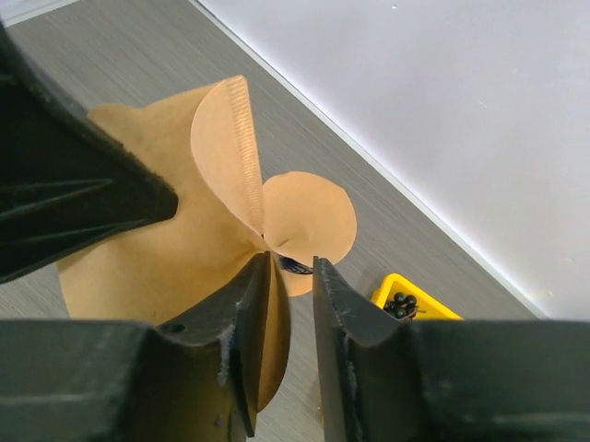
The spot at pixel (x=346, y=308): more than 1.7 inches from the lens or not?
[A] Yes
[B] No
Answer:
A
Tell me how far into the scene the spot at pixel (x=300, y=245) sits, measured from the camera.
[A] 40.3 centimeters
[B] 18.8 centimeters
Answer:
A
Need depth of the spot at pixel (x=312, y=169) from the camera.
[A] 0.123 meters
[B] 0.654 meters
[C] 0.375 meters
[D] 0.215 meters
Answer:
B
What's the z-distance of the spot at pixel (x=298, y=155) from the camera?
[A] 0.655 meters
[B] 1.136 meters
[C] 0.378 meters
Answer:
A
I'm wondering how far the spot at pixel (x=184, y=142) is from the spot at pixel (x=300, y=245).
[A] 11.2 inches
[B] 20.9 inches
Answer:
A
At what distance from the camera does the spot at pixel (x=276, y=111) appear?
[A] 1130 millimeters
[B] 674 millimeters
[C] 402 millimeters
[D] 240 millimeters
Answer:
B
